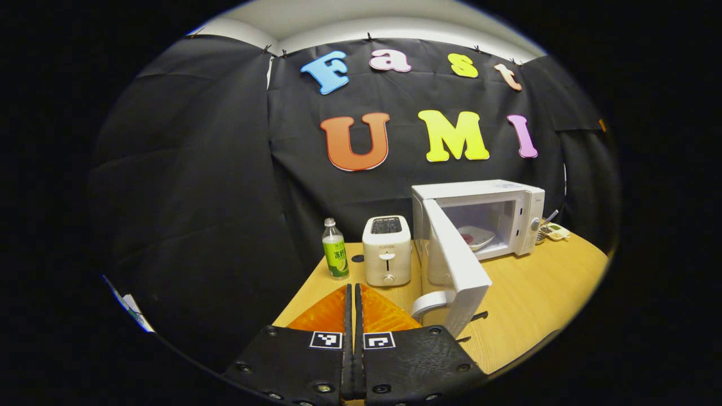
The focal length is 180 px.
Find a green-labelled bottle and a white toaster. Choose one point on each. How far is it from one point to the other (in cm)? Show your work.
Green-labelled bottle: pixel (335, 251), depth ≈ 44.6 cm
White toaster: pixel (387, 251), depth ≈ 38.5 cm
Difference across the image ≈ 12.6 cm
Depth difference = 44.6 − 38.5 = 6.1 cm
Distance = √(difference across the image² + depth difference²) = √(12.6² + 6.1²) = 14.0 cm
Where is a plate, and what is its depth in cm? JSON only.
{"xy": [475, 237], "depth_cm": 49.2}
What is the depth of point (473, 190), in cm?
42.1
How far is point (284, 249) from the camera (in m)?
0.726
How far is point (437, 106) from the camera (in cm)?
67.3
